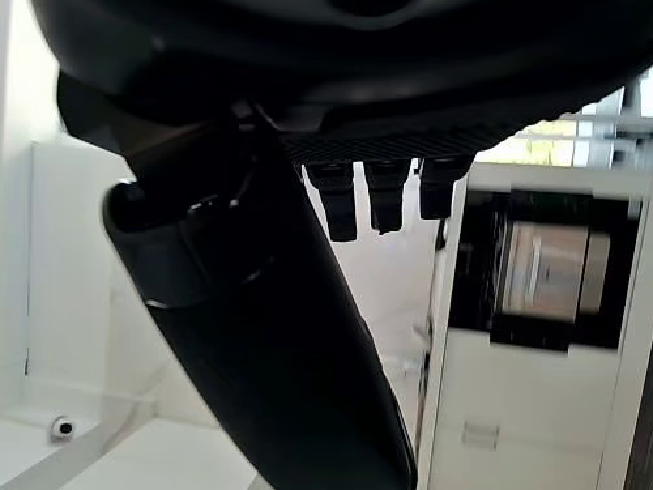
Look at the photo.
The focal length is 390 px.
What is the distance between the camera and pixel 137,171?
63 millimetres
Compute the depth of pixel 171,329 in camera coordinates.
70 millimetres
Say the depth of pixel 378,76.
54 millimetres
